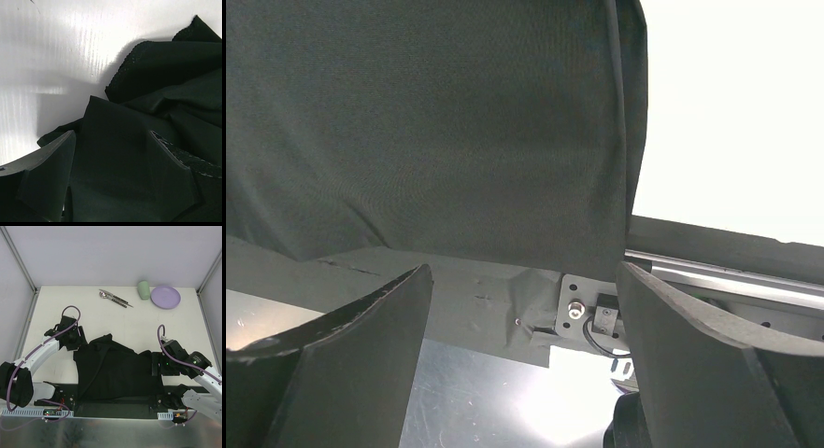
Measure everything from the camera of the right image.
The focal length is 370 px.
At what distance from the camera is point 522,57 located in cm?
21.6

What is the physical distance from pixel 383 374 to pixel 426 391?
0.34m

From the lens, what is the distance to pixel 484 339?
340 mm

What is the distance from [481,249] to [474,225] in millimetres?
22

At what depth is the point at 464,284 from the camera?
0.31 metres

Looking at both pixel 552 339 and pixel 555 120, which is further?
pixel 552 339

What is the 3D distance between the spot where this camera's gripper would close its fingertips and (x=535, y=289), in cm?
15.2

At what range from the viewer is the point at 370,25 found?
229 millimetres

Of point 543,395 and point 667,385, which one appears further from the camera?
point 543,395

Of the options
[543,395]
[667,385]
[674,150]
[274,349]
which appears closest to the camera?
[274,349]

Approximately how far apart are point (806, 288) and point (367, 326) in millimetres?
280

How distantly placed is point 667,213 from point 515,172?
0.11m

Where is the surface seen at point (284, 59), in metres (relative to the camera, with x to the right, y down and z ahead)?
(-0.168, -0.118, 0.251)

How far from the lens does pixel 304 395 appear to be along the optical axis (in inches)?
2.55

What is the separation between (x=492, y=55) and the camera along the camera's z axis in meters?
0.22

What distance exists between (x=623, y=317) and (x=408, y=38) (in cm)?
21.0

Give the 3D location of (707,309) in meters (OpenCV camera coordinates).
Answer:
(0.046, 0.021, 0.093)

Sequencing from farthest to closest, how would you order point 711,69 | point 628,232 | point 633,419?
point 628,232 → point 711,69 → point 633,419

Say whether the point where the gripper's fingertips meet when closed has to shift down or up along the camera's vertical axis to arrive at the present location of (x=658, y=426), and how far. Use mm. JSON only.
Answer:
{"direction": "down", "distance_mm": 40}

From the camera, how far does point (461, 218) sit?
27.7 centimetres

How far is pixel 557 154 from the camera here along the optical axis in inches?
8.96

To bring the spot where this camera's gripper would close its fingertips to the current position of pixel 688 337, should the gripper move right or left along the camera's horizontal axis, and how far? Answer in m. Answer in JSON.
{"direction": "right", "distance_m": 0.039}

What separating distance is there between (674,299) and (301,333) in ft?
0.31

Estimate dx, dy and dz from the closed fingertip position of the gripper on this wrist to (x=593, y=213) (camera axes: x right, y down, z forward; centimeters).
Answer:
(4.6, -2.7, 9.2)

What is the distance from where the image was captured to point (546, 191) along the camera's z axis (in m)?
0.24

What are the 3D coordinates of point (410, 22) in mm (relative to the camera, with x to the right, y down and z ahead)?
(-71, -128, 222)

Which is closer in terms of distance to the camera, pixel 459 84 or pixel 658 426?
pixel 658 426
